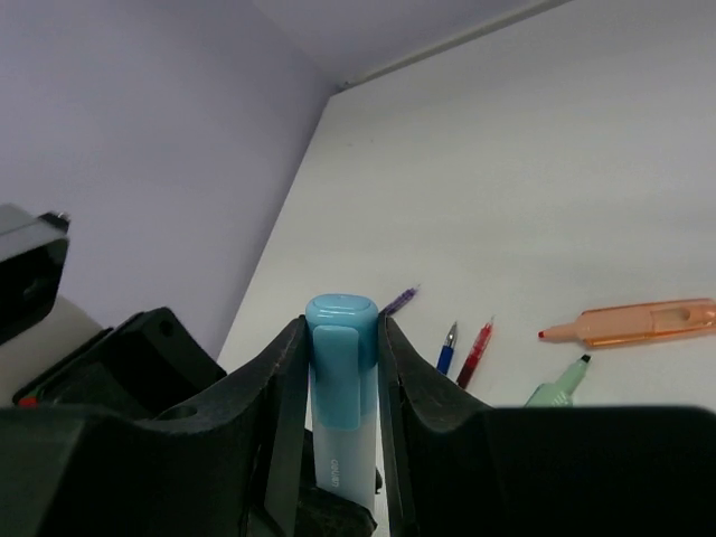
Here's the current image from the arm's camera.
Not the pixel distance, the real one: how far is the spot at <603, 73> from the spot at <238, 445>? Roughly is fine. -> approximately 49 cm
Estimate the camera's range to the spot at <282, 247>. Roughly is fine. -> approximately 70 cm
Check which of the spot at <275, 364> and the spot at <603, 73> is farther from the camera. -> the spot at <603, 73>
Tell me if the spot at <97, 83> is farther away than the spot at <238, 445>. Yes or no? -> yes
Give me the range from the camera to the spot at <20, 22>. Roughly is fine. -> approximately 53 cm
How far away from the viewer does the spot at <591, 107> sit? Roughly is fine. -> approximately 41 cm
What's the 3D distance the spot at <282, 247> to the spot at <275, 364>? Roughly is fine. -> approximately 61 cm
